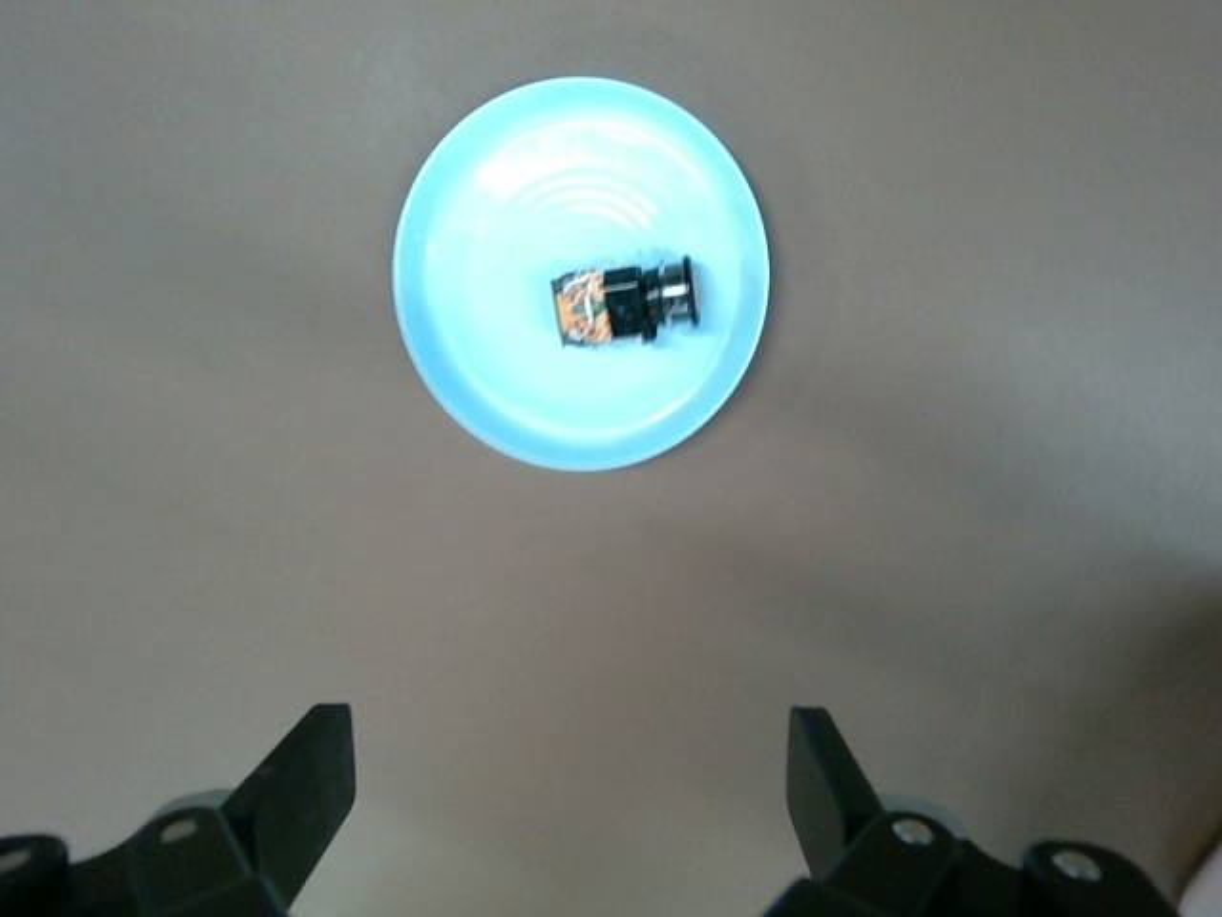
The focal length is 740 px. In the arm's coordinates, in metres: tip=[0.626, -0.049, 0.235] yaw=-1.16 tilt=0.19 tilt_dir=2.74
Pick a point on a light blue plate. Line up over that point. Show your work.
Light blue plate: pixel (575, 172)
Going straight down, the gripper lands at: (658, 487)
Offset right in the picture ≈ -0.038 m
Offset up in the picture ≈ 0.159 m
Picture right, in the arm's axes = (cos(yaw), sin(yaw)) = (cos(-1.16), sin(-1.16)) = (0.399, -0.917)
Picture up, in the arm's axes = (-sin(yaw), cos(yaw)) = (0.917, 0.399)
Move = offset right × picture right + offset up × picture up = -0.038 × (0.399, -0.917) + 0.159 × (0.917, 0.399) = (0.131, 0.098) m
Goal = tip + move = (0.626, -0.049) + (0.131, 0.098) = (0.757, 0.049) m
Distance to move = √(0.131² + 0.098²) = 0.164 m
Lined up before moving (within 0.02 m)? 0.164 ≥ 0.02, so no
